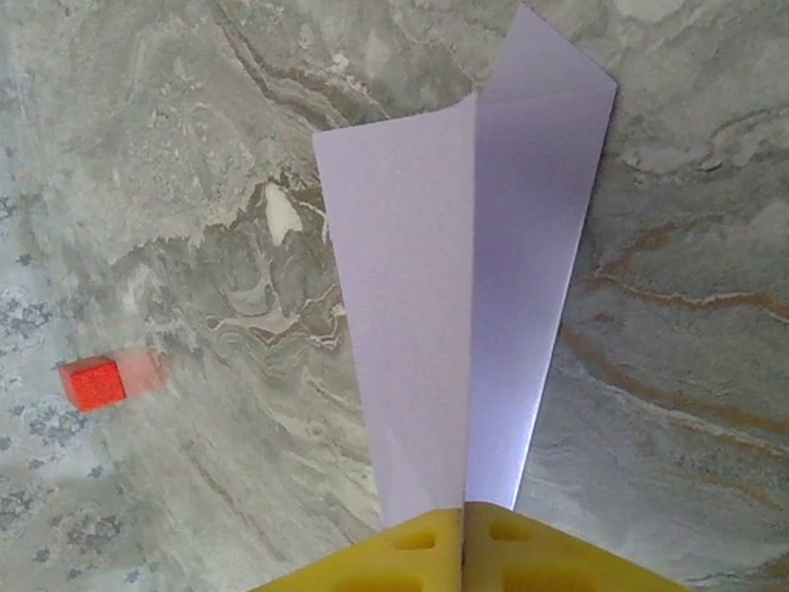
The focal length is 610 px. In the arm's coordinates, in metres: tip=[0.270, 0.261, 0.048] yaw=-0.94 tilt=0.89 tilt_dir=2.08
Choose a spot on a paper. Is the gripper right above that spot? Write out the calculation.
Paper: at (458, 203)
Going straight down, the gripper lands at: (594, 459)
Offset right in the image ≈ -0.024 m
Offset up in the image ≈ 0.046 m
Image right, in the arm's axes = (cos(yaw), sin(yaw)) = (cos(-0.94), sin(-0.94)) = (0.590, -0.808)
Image up, in the arm's axes = (-sin(yaw), cos(yaw)) = (0.808, 0.590)
Move = offset right * image right + offset up * image up = -0.024 * (0.590, -0.808) + 0.046 * (0.808, 0.590) = (0.023, 0.047) m
Target = tip + move = (0.270, 0.261) + (0.023, 0.047) = (0.293, 0.308) m
Distance to move = sqrt(0.023^2 + 0.047^2) = 0.052 m
Lined up (within 0.02 m)? 0.052 >= 0.02, so no
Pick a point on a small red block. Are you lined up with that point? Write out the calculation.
Small red block: at (94, 385)
Going straight down, the gripper lands at: (594, 459)
Offset right in the image ≈ -0.410 m
Offset up in the image ≈ -0.129 m, after correcting for the viewing angle (in raw pixels, the point is above the landing spot)
Image right, in the arm's axes = (cos(yaw), sin(yaw)) = (cos(-0.94), sin(-0.94)) = (0.590, -0.808)
Image up, in the arm's axes = (-sin(yaw), cos(yaw)) = (0.808, 0.590)
Move = offset right * image right + offset up * image up = -0.410 * (0.590, -0.808) + (-0.129) * (0.808, 0.590) = (-0.346, 0.255) m
Target = tip + move = (0.270, 0.261) + (-0.346, 0.255) = (-0.076, 0.516) m
Distance to move = sqrt((-0.346)^2 + 0.255^2) = 0.430 m
Lined up (within 0.02 m)? 0.430 >= 0.02, so no
